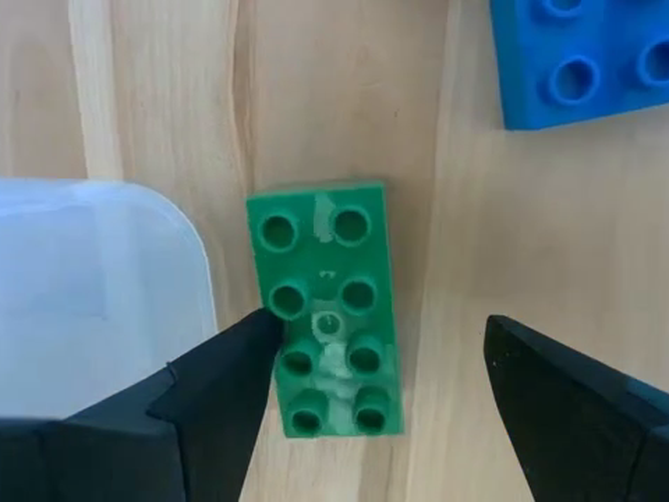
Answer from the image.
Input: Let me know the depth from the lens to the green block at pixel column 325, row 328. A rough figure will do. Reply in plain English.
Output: Depth: 4 inches.
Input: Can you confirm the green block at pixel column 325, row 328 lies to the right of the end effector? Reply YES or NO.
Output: NO
